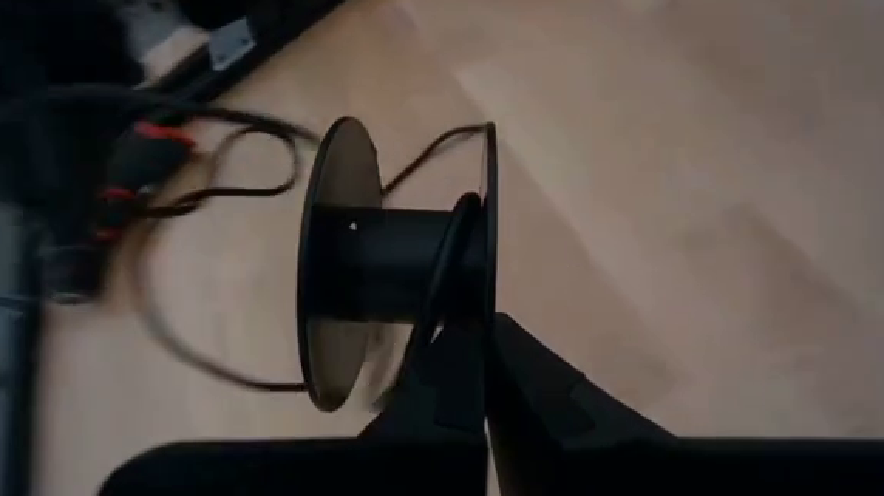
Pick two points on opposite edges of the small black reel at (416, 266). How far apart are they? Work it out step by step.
Actual size ≈ 4.2 cm
Opposite edges: (299, 262), (495, 269)
Apparent size = √((495 − 299)² + (269 − 262)²) = 196 px
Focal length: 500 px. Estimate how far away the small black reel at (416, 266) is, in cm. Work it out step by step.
Depth = focal length × actual size / apparent size = 500 × 4.2 / 196 = 10.7 cm
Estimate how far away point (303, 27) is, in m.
0.51
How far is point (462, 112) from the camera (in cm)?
38.5
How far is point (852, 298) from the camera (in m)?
0.24
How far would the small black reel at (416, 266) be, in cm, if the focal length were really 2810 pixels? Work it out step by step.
Depth = focal length × actual size / apparent size = 2810 × 4.2 / 196 = 60.2 cm
